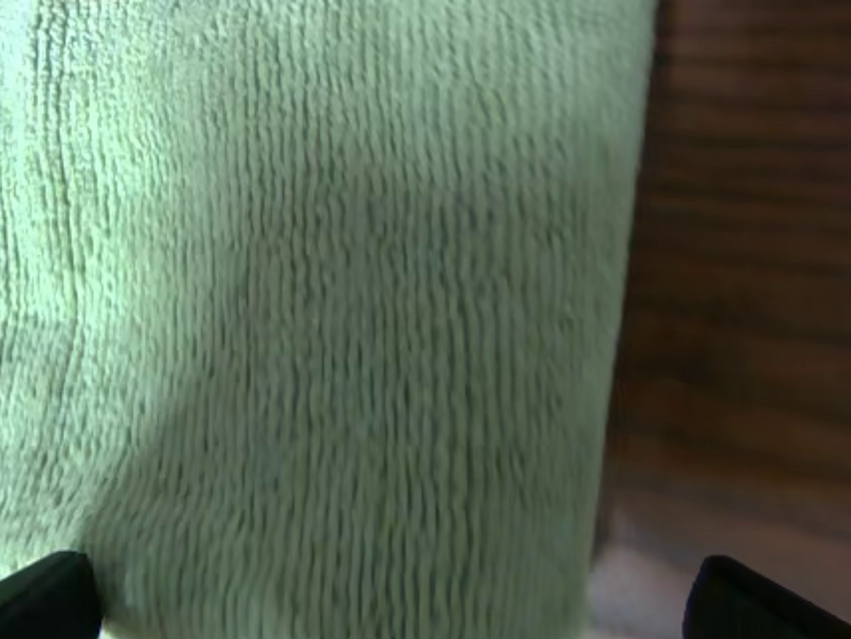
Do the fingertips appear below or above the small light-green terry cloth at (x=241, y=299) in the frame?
Below
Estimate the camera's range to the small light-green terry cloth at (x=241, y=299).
About 9.8 centimetres
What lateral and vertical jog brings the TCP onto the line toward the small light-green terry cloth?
Left 2.1 centimetres; up 3.7 centimetres
